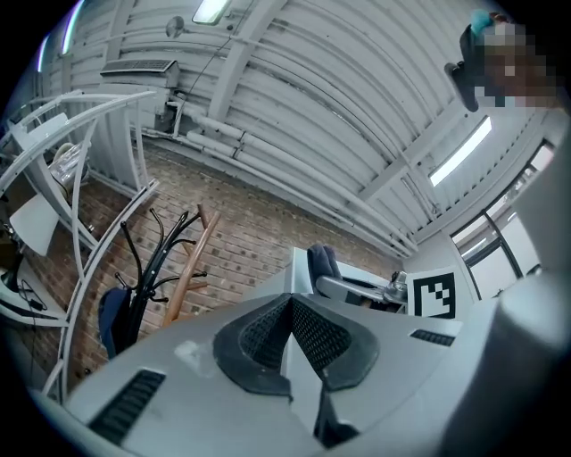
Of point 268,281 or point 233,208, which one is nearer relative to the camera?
point 268,281

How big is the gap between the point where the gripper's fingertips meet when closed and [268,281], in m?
0.298

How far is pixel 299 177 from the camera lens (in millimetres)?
1521

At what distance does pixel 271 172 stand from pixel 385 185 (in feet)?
4.261

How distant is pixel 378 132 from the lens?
1.093 m

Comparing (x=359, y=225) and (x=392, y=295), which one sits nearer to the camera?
(x=392, y=295)

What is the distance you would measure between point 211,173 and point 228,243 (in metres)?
0.736

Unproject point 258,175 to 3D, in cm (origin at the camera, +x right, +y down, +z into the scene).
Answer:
(-27.0, -47.3, 114.5)

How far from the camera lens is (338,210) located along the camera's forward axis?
4.898 feet

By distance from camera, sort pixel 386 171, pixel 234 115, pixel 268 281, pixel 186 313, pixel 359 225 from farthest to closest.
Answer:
pixel 359 225, pixel 386 171, pixel 234 115, pixel 186 313, pixel 268 281

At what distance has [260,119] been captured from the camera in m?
1.117

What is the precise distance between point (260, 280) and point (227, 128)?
1.151 m

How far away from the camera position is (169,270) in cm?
57.2

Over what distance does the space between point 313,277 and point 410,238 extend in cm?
312.5

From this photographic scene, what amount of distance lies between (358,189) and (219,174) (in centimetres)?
167.7

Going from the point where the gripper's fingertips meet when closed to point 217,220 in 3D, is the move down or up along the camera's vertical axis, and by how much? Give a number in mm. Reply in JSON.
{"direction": "up", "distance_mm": 86}

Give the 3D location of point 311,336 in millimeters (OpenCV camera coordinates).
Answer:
(16, 74, 78)

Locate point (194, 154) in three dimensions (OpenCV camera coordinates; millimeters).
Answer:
(-951, -741, 1100)

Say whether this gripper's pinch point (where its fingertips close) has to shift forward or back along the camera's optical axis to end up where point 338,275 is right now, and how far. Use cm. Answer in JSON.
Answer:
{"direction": "forward", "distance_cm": 9.5}

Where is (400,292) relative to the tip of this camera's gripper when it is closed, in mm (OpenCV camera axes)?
(129, 25, 20)

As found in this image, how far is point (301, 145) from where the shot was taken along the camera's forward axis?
131.1 cm

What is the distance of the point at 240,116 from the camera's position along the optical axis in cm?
109.0

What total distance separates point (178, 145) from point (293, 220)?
1.415m

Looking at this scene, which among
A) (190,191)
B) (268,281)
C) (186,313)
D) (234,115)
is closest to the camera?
(268,281)

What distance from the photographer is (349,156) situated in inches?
53.17

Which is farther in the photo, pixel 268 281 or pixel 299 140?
pixel 299 140

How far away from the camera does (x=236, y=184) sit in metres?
1.197
